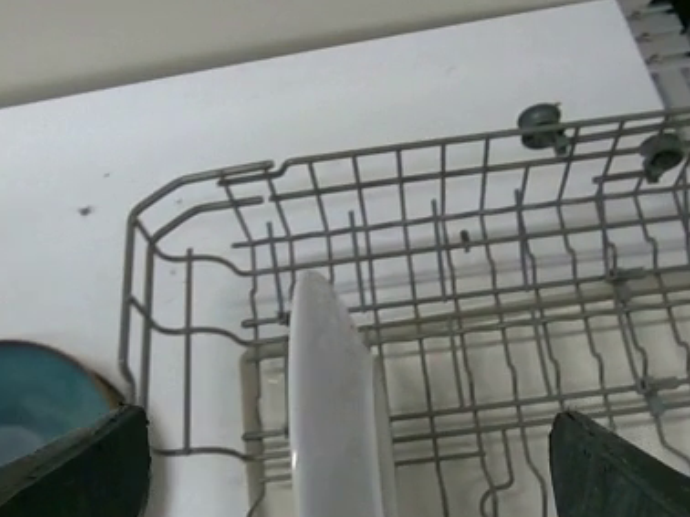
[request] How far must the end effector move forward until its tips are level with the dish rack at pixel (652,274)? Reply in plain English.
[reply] Along the tool axis, the dish rack at pixel (652,274) sits beyond the tool tip by 11.0 inches.
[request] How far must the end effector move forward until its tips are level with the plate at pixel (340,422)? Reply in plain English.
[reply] Along the tool axis, the plate at pixel (340,422) sits beyond the tool tip by 2.9 inches.
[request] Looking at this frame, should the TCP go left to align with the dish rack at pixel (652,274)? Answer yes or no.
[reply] No.
